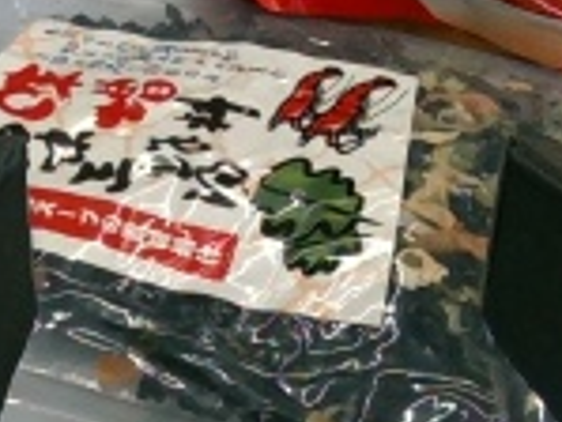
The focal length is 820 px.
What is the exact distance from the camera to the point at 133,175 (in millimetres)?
200

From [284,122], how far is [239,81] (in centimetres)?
2.4

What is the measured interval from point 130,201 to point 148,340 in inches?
1.51

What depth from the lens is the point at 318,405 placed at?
16.4 cm

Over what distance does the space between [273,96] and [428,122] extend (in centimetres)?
4.3

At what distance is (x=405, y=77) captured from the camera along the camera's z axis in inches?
9.63

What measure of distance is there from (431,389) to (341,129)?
78 millimetres

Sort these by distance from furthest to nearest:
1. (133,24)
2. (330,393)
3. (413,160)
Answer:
(133,24) → (413,160) → (330,393)

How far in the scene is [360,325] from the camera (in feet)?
0.572

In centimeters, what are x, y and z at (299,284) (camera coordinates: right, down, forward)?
(0.4, 1.6, 18.0)

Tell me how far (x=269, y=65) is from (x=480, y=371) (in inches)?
4.38

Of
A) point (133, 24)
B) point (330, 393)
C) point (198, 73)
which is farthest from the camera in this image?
point (133, 24)

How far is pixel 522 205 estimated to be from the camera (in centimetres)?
10.7

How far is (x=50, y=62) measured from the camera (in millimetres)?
238

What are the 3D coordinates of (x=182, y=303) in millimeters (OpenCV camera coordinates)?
(-22, 20, 176)

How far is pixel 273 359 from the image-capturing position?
16.9 cm

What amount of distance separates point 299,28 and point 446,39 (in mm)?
51

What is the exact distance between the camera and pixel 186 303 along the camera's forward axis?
17.6cm

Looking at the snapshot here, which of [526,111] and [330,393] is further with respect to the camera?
[526,111]

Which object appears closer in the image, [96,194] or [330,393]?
[330,393]

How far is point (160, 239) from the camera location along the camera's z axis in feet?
0.612

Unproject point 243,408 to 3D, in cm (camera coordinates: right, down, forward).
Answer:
(-0.8, 4.0, 16.3)

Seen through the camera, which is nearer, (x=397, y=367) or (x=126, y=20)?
(x=397, y=367)
